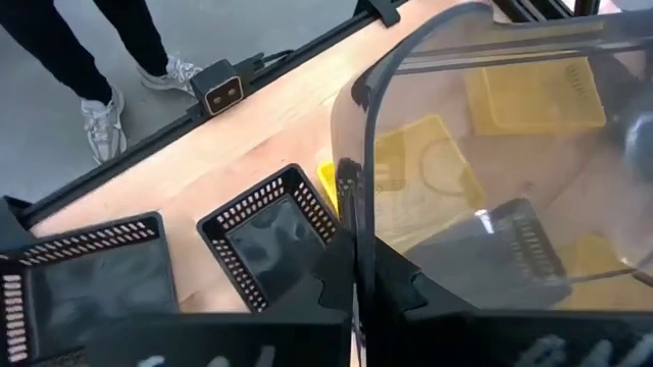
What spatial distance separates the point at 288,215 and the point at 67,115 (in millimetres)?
1167

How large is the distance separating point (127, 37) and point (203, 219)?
94.7cm

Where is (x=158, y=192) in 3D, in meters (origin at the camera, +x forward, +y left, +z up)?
(0.351, 0.176, -0.007)

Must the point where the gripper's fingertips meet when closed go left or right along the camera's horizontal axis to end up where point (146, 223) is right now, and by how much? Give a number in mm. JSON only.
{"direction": "left", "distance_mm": 175}

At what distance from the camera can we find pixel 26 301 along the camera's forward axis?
0.304 m

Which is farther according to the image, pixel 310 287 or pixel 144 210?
pixel 144 210

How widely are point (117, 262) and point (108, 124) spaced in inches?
38.65

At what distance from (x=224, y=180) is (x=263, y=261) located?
9.8cm

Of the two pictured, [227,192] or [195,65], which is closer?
[227,192]

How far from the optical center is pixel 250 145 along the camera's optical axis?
0.380 m

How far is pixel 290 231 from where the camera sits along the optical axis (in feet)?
1.194

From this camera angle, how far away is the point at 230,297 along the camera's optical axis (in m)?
0.338

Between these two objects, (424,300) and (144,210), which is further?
(144,210)

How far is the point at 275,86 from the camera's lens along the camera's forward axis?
15.87 inches

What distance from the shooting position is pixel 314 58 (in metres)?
0.422

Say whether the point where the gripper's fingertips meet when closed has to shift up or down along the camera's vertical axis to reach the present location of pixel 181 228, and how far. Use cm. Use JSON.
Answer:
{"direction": "down", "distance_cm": 2.7}

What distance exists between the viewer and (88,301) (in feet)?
1.035

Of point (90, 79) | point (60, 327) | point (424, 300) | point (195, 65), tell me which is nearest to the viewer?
point (424, 300)

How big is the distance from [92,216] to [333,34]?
0.354m

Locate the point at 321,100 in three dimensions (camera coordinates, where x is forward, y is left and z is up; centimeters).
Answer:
(40.9, 0.3, 10.5)

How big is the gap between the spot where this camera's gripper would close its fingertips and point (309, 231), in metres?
0.262

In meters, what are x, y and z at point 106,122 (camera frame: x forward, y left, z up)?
(1.108, 0.734, 0.212)

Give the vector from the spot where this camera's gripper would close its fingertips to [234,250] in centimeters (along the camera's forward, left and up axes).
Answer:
(23.9, 10.5, -5.0)

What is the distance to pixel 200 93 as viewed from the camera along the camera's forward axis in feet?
1.102

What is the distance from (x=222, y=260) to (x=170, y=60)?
3.701 ft

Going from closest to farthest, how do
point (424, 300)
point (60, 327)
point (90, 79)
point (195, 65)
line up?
1. point (424, 300)
2. point (60, 327)
3. point (90, 79)
4. point (195, 65)

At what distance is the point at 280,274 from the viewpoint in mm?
352
